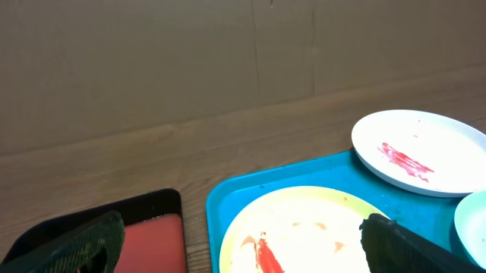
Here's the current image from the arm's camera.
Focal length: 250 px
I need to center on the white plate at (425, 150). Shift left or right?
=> Right
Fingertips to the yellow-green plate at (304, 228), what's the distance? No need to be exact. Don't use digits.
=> Nine inches
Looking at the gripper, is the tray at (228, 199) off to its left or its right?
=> Left
